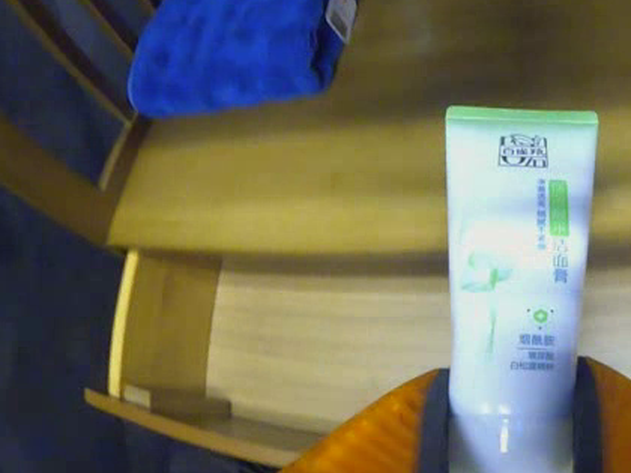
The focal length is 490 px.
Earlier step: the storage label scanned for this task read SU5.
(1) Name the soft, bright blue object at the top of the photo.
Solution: A folded towel.
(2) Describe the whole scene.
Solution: A gripper with orange fingers holds a white and green squeeze tube above an open wooden drawer. A folded blue cloth rests on the wooden surface above the drawer, and wooden slats are visible at the upper left.
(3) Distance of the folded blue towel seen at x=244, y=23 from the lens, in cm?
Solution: about 34.3 centimeters
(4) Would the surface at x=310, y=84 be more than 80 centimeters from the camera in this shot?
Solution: no
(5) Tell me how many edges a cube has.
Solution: A cube has 12 edges.
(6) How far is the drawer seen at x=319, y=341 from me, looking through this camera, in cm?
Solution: about 41.5 centimeters
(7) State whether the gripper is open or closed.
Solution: The gripper is closed around an object it is holding.
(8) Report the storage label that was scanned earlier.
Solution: The storage label scanned earlier was SU5.
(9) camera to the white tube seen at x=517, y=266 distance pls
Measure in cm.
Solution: about 11.2 centimeters
